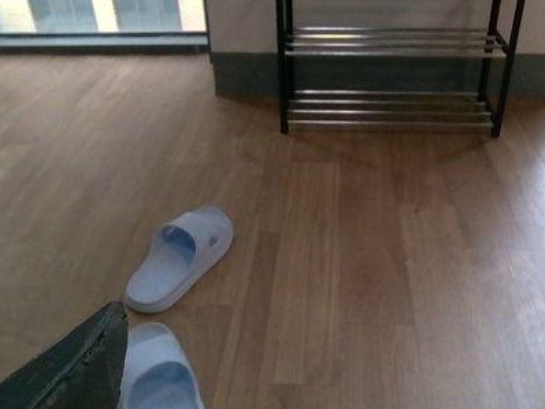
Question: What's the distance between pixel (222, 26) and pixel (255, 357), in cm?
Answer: 85.6 cm

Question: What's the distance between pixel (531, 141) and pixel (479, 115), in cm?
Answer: 14.9 cm

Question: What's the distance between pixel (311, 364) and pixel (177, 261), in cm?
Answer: 26.4 cm

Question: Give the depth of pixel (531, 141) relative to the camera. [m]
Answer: 1.199 m

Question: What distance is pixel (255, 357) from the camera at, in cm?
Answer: 72.8 cm

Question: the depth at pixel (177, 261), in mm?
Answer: 842 mm

